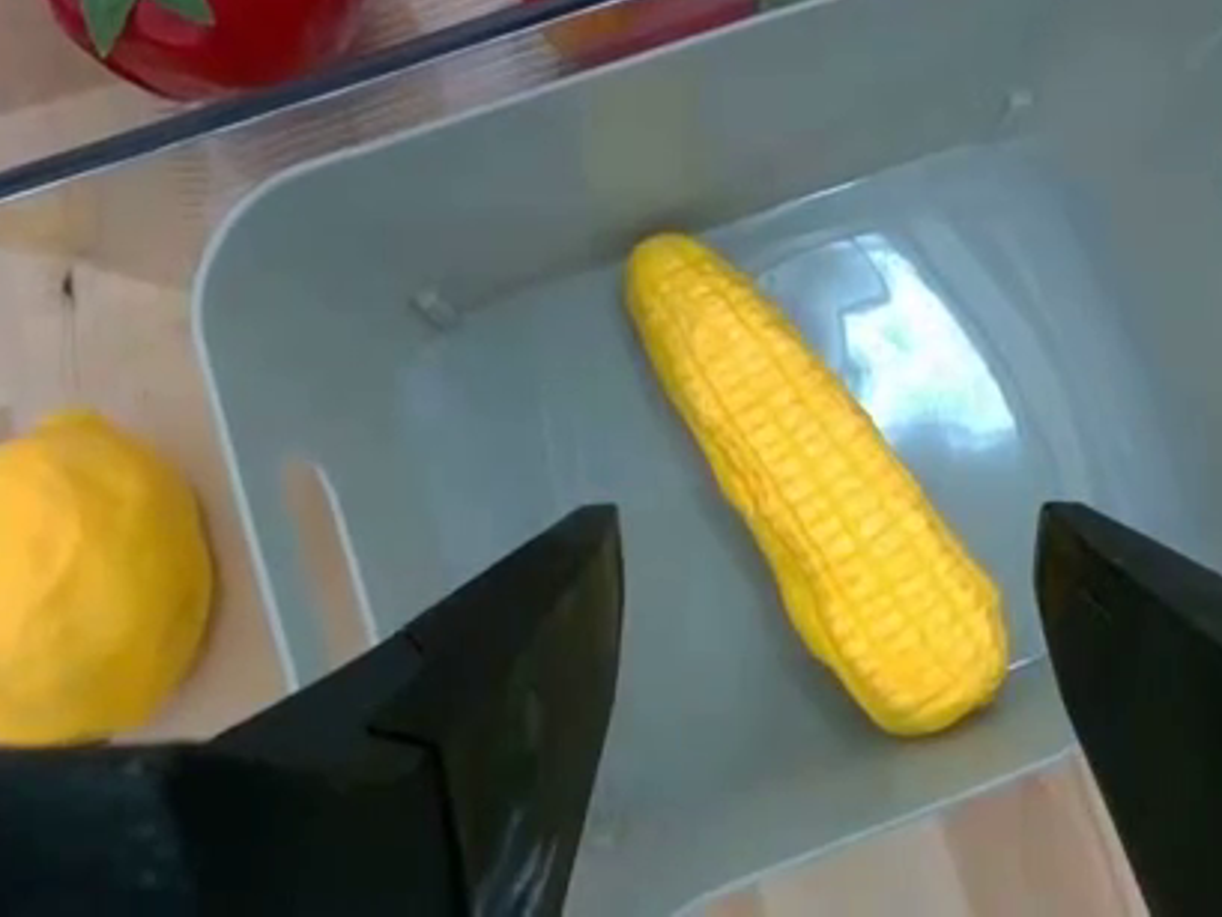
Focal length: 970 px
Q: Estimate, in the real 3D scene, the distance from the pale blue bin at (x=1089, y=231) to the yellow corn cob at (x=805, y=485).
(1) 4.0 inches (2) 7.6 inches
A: (1) 4.0 inches
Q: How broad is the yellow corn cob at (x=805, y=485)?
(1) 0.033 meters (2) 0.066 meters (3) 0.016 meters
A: (1) 0.033 meters
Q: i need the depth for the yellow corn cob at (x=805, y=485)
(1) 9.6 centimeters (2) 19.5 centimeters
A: (2) 19.5 centimeters
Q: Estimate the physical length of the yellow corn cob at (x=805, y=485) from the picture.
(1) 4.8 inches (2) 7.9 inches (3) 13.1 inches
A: (1) 4.8 inches
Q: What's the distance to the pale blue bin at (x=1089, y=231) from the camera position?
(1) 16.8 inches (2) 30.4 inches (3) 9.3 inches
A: (3) 9.3 inches
